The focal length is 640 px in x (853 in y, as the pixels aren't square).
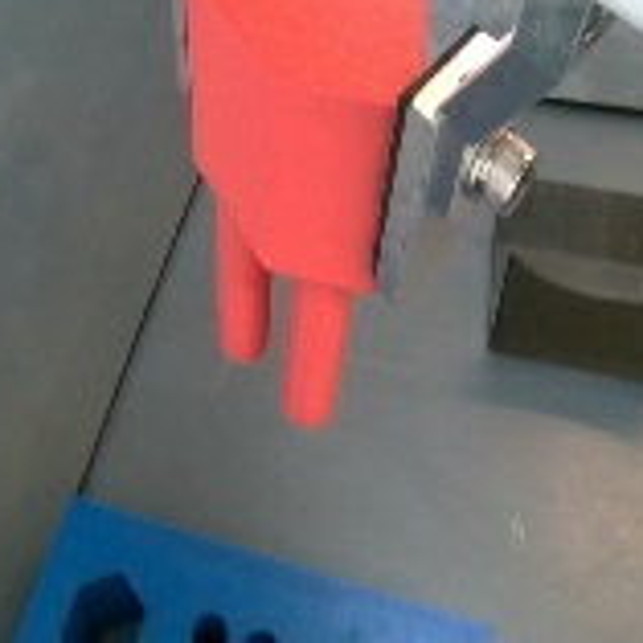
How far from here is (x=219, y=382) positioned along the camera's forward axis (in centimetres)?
45.1

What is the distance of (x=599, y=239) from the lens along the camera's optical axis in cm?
49.6

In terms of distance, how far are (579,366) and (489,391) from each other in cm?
6.4

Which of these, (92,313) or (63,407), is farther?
(92,313)

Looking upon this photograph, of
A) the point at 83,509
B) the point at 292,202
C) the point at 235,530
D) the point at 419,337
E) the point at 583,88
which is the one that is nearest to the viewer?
the point at 292,202

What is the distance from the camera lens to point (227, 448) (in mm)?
426

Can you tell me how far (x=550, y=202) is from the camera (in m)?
0.497

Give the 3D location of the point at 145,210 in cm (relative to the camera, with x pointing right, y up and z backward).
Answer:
(-13.9, 6.5, -49.3)

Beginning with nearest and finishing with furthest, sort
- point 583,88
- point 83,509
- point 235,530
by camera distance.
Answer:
1. point 83,509
2. point 235,530
3. point 583,88

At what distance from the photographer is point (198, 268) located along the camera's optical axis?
1.654 ft

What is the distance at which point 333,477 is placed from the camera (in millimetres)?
416

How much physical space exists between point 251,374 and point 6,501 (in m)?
0.171

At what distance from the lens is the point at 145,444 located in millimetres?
426

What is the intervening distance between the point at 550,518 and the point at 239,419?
200mm

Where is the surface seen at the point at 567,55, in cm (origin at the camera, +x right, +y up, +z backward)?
(3.5, 2.8, -9.3)

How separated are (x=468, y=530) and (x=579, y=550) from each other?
63 mm

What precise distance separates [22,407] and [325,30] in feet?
1.068

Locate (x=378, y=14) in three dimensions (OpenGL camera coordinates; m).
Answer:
(0.012, 0.049, -0.136)

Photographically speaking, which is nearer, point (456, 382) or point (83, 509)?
point (83, 509)

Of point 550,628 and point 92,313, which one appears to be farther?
point 92,313

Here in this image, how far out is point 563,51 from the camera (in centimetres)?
9.2

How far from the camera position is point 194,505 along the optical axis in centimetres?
40.5

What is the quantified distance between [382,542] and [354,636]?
81mm
